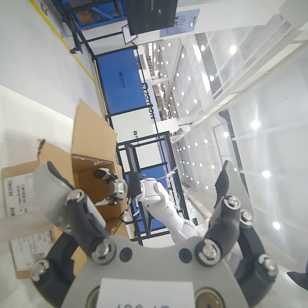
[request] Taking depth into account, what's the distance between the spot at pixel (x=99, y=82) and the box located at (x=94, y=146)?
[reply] 3.6 metres
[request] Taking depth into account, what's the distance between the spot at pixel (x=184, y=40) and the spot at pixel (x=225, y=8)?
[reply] 2.1 metres
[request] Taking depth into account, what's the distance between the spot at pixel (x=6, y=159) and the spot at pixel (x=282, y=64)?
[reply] 6.0 metres
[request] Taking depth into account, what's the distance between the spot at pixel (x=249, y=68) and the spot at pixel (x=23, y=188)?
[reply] 5.4 metres
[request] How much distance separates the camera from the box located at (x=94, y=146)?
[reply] 0.4 metres
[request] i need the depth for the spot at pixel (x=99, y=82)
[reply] 3.4 metres
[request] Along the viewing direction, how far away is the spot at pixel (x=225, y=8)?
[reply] 2.7 metres
